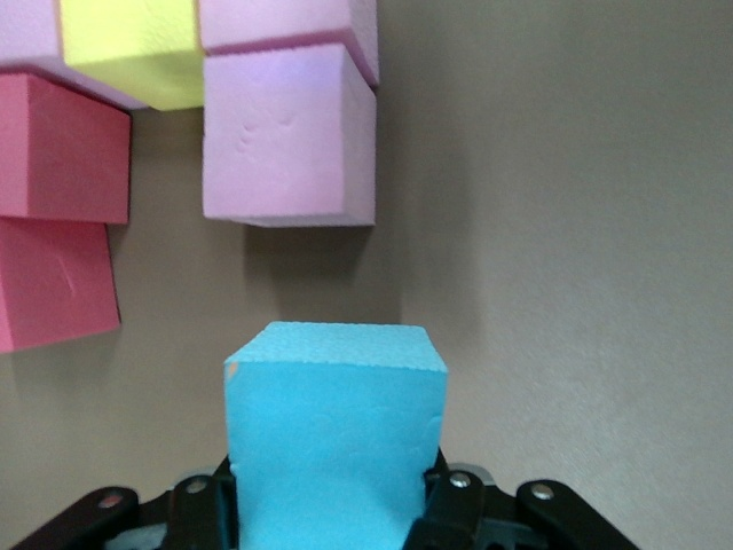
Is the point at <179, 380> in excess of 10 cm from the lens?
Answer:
Yep.
